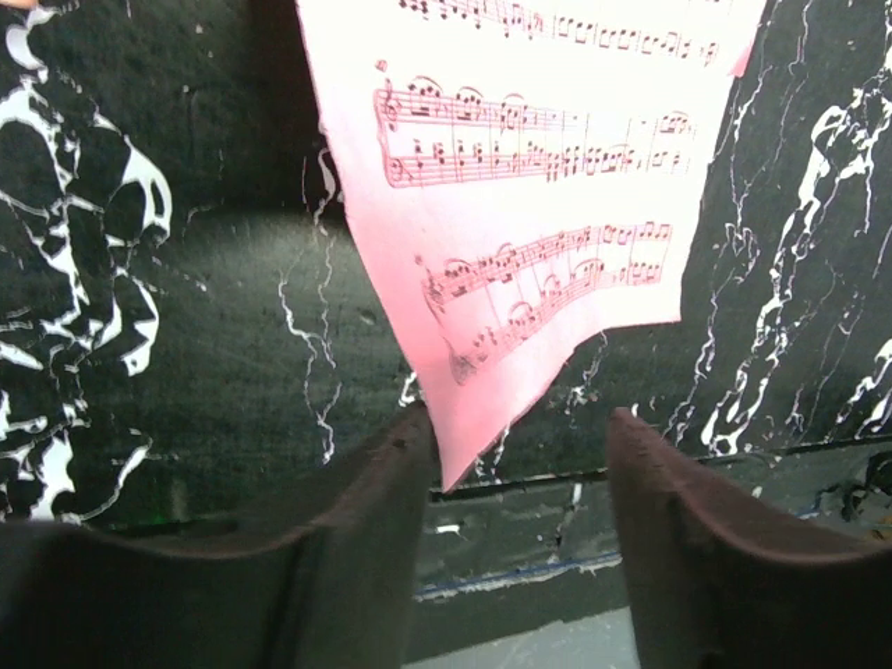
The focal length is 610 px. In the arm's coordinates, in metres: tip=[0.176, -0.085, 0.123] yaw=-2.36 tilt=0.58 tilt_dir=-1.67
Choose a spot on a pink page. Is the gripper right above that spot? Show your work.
Pink page: pixel (534, 181)
Going straight down, the gripper lands at: (395, 260)
Gap right in the image: about 0.059 m
Gap up in the image: about 0.024 m
Image right, in the arm's axes = (cos(yaw), sin(yaw)) = (cos(-2.36), sin(-2.36)) = (-0.710, -0.704)
Image up, in the arm's axes = (-sin(yaw), cos(yaw)) = (0.704, -0.710)
Move = gap right * image right + gap up * image up = 0.059 * (-0.710, -0.704) + 0.024 * (0.704, -0.710) = (-0.025, -0.059) m
New position = tip + move = (0.176, -0.085) + (-0.025, -0.059) = (0.151, -0.144) m
Distance to move = sqrt((-0.025)^2 + (-0.059)^2) = 0.064 m
Lined up (within 0.02 m)? 0.064 >= 0.02, so no
